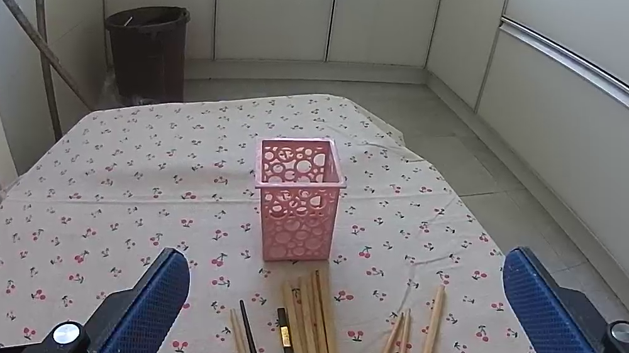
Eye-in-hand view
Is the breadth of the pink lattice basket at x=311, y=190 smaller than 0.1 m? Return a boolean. true
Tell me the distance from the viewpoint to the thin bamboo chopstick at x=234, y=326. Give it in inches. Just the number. 11.7
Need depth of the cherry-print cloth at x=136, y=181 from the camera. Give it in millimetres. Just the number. 431
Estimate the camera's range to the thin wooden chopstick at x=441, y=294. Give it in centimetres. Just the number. 35.5
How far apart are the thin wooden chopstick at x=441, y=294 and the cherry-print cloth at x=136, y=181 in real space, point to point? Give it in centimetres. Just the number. 37.6
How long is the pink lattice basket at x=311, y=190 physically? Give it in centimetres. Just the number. 12.0
